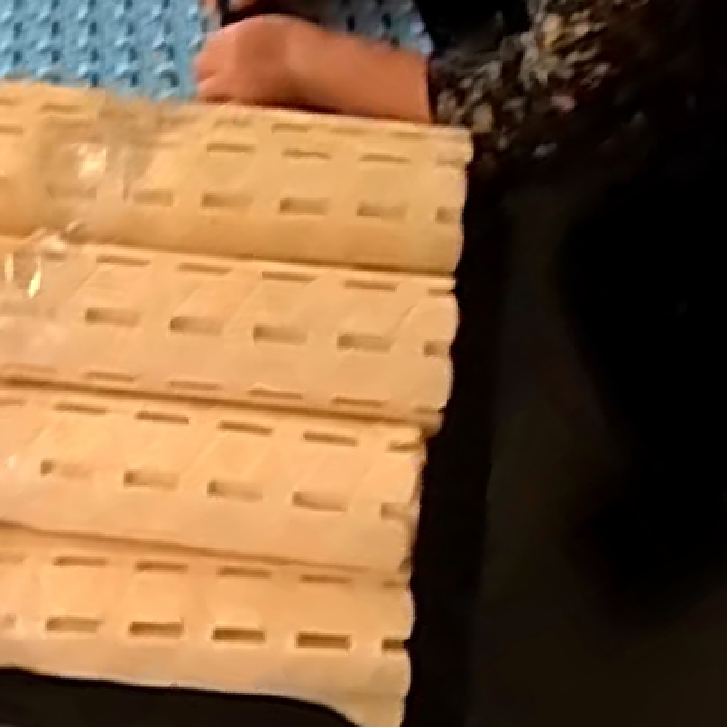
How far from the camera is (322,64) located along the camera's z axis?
109.0cm

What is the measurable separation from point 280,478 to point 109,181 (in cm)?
20.9

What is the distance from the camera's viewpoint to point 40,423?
64.5cm

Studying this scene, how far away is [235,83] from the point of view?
3.651 feet

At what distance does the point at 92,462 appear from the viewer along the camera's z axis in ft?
2.11

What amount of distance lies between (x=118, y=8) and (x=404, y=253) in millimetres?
664

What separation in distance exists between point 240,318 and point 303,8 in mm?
675

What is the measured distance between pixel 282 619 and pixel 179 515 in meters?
0.08

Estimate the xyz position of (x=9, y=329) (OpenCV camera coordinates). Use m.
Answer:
(-0.188, -0.018, 0.649)

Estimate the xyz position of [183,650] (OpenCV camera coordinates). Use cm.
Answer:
(-9.6, 15.3, 64.2)

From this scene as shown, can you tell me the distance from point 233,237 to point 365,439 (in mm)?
153

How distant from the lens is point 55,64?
1.18 meters

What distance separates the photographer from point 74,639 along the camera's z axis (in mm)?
641

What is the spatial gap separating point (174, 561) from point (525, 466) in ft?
3.50

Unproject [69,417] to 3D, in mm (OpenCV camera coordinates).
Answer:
(-156, 29, 647)

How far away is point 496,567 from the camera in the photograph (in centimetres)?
174.5

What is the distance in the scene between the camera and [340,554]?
0.64m

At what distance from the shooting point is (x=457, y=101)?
106.4cm
